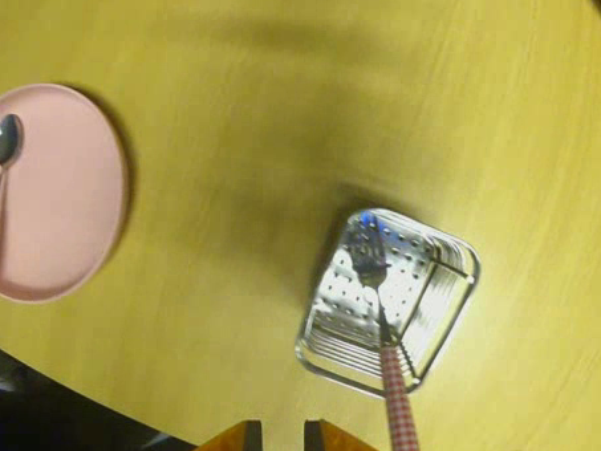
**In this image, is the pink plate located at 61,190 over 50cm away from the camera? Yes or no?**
No

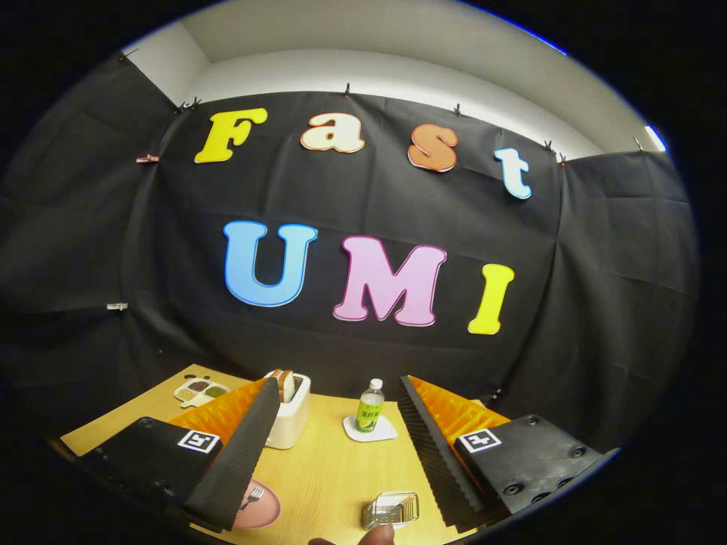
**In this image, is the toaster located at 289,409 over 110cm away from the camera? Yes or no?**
No

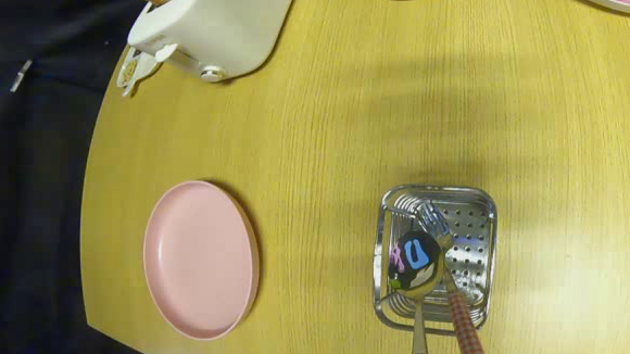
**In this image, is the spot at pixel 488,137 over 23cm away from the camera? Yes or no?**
Yes

